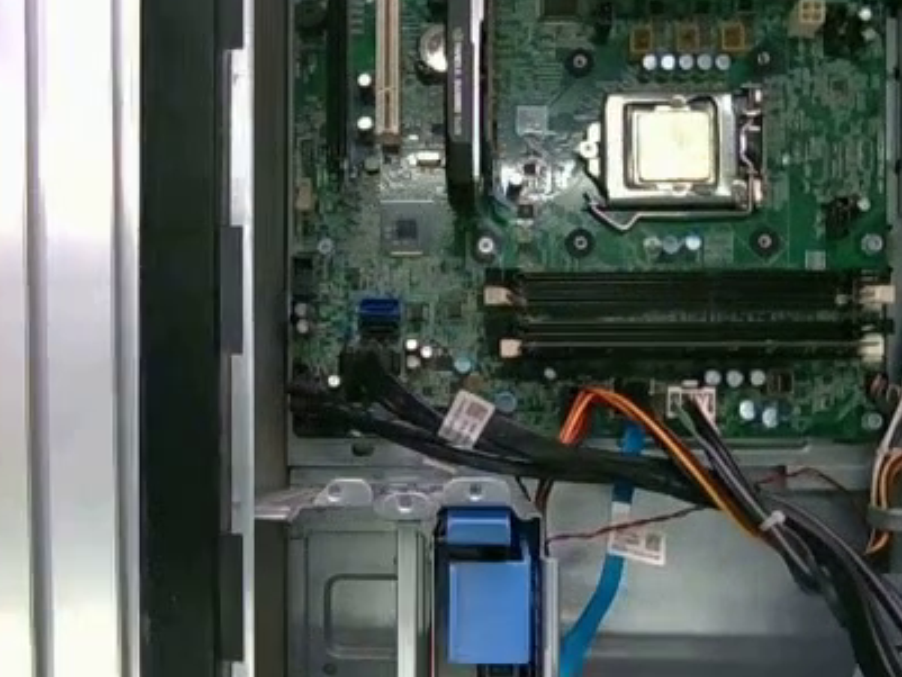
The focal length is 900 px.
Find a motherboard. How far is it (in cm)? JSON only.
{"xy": [592, 113], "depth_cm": 36.9}
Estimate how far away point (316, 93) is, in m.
0.37
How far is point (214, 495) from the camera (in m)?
0.22
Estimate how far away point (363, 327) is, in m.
0.37
